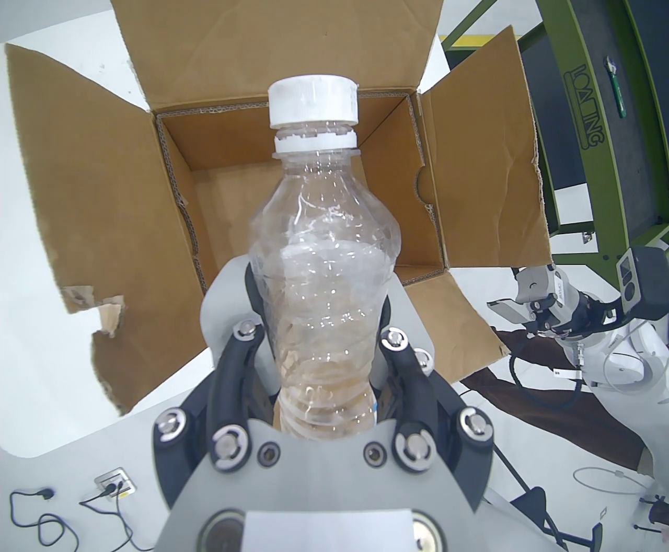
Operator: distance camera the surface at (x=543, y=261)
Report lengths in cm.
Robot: about 24 cm
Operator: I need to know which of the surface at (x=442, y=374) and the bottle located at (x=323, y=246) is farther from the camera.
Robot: the surface at (x=442, y=374)
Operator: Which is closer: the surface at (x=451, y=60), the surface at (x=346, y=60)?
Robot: the surface at (x=346, y=60)
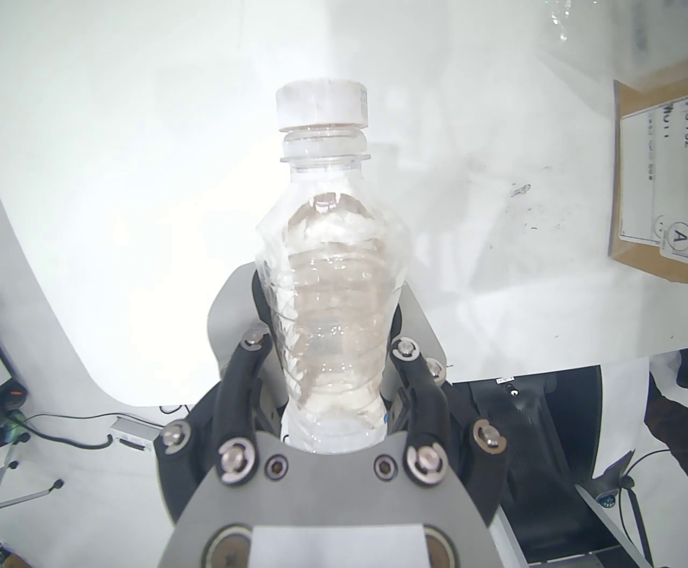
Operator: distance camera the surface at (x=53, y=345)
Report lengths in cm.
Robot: about 101 cm
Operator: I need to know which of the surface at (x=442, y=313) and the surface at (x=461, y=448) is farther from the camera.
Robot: the surface at (x=442, y=313)
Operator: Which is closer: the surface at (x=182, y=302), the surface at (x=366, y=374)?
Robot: the surface at (x=366, y=374)
